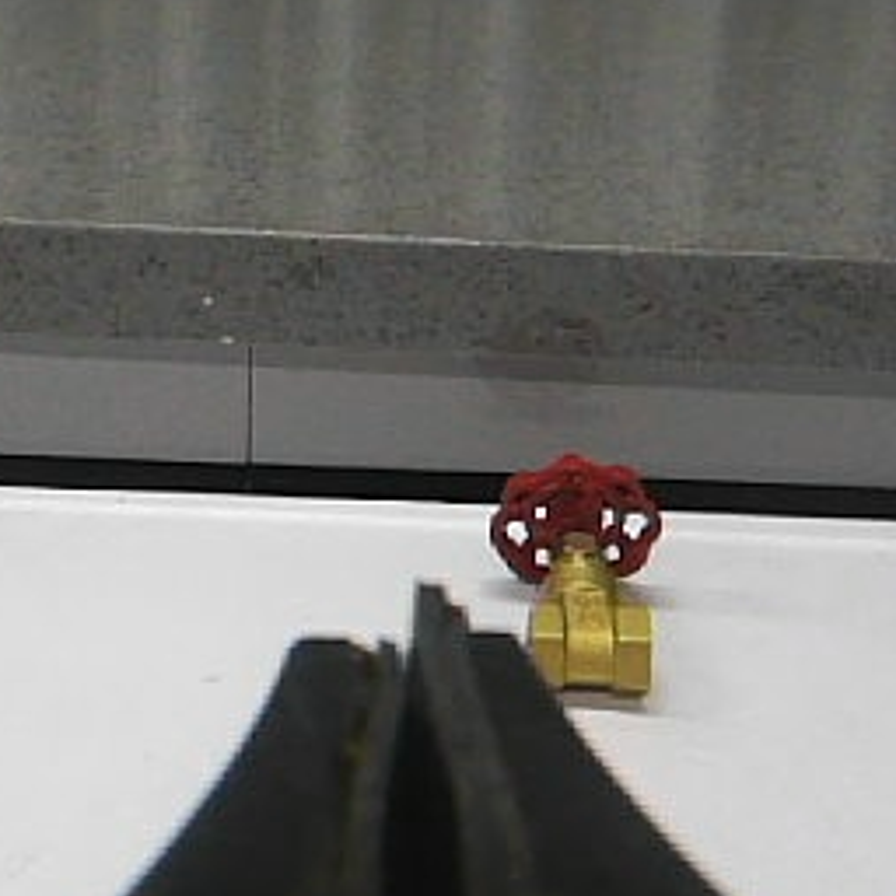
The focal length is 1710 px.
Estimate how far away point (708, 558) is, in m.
0.571
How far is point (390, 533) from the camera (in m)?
0.579
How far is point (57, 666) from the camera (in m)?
0.497
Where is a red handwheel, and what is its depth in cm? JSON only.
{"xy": [579, 509], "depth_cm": 52.8}
